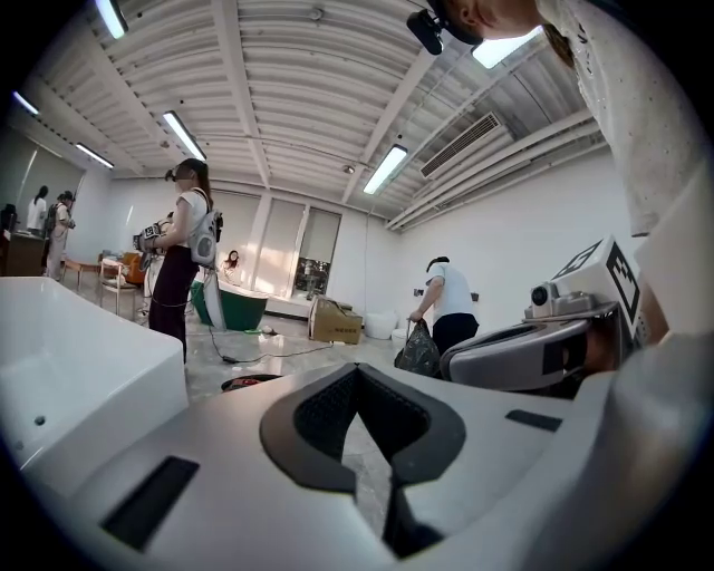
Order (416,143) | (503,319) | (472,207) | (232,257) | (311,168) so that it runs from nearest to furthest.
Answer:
(503,319) < (416,143) < (472,207) < (311,168) < (232,257)

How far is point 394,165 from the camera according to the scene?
1.922m

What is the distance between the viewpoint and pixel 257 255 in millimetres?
3201

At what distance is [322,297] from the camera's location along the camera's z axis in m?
2.516

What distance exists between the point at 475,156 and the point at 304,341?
3.251 metres

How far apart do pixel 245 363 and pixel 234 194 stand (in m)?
3.626

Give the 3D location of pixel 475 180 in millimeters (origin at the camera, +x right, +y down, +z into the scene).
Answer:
(1555, -1319, 1681)

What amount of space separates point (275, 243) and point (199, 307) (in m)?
1.992

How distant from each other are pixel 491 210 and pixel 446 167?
2.701 ft

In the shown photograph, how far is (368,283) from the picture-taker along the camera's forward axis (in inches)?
150.70

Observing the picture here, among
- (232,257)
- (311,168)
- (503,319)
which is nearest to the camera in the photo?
(503,319)

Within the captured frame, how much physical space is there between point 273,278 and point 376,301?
91.27 inches

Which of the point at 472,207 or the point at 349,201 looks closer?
the point at 472,207

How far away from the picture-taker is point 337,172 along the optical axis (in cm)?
267.2

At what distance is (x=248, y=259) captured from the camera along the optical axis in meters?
3.146

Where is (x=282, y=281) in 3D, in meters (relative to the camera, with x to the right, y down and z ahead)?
(-1.510, -0.026, 3.400)

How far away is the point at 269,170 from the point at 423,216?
10.487 ft

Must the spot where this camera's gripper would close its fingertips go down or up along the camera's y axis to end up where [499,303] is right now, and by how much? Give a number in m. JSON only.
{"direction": "down", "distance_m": 0.186}

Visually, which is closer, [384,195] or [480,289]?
[480,289]

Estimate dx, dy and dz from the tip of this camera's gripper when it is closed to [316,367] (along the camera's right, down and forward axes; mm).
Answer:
(-402, 827, 1507)

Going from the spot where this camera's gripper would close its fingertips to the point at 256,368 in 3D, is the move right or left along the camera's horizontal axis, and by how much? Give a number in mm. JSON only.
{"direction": "left", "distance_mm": 892}

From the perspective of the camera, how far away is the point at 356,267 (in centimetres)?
378.0

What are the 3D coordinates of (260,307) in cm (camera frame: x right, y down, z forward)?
(-134.6, 35.2, 222.4)

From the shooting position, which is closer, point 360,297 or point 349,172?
point 349,172

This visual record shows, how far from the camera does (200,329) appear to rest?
1654 mm

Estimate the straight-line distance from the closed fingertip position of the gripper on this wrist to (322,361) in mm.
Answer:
1889

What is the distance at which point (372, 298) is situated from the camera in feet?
12.571
